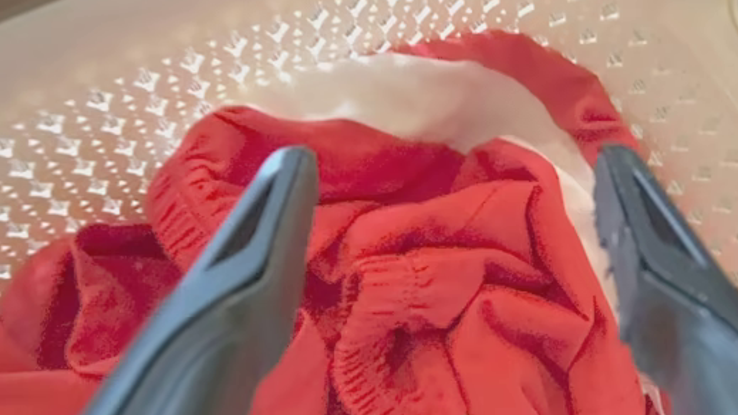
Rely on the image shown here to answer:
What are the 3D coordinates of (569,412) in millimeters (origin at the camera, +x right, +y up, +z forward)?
(61, -62, 217)

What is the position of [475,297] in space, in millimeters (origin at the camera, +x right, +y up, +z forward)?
(32, -27, 218)

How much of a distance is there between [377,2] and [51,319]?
138 mm

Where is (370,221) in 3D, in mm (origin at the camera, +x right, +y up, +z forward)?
(1, -4, 228)

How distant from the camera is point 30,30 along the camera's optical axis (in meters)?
0.165

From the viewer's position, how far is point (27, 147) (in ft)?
0.655

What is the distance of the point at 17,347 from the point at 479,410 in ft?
0.439

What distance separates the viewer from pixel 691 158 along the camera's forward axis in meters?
0.226

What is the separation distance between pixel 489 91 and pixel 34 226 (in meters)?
0.152

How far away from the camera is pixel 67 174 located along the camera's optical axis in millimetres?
222

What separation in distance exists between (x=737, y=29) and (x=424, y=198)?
4.57 inches

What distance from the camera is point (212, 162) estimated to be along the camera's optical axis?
0.226 metres

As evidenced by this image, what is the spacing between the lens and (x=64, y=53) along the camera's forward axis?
17.5 cm

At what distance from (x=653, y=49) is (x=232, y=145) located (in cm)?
14.0

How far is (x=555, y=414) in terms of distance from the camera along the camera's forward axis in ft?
0.710

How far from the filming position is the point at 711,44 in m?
0.196

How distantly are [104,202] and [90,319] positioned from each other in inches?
1.43

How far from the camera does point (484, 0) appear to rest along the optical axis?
22.8 centimetres
